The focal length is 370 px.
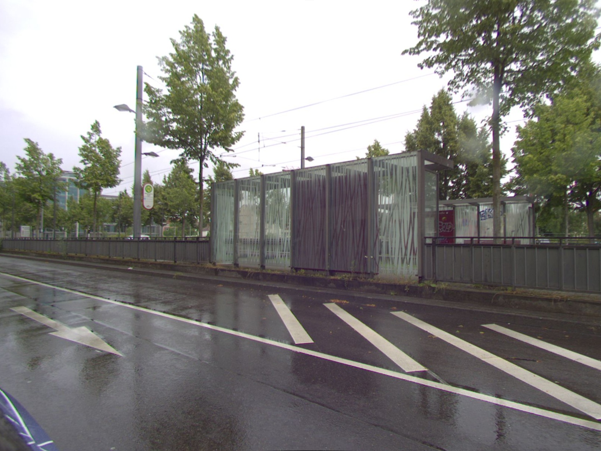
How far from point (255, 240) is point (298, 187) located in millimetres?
2150

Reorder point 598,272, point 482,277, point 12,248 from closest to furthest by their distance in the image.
1. point 598,272
2. point 482,277
3. point 12,248

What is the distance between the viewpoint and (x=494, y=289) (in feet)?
21.7

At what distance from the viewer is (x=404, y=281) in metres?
7.71

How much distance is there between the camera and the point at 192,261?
13.0m

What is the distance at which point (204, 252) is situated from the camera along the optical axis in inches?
494

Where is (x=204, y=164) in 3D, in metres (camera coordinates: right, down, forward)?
(-3.42, -2.13, 13.49)

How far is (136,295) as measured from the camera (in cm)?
1561

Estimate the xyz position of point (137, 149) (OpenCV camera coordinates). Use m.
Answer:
(-7.26, -3.30, 16.97)

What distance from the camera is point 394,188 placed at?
315 inches

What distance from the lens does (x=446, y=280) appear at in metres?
7.17

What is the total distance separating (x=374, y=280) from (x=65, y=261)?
753 inches

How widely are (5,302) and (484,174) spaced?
2817 centimetres

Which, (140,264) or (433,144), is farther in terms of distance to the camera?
(433,144)

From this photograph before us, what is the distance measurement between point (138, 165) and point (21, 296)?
865cm

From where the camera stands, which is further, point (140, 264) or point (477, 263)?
point (140, 264)

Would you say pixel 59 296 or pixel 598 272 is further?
pixel 59 296

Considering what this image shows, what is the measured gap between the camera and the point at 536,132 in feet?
53.0

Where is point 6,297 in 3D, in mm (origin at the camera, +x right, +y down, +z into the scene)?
(-6974, 1656, 9147)

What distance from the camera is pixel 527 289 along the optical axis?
20.7ft

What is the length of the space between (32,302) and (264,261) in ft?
17.6

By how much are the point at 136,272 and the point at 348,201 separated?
9.25 m

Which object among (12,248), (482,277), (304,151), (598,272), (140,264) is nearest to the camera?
(598,272)
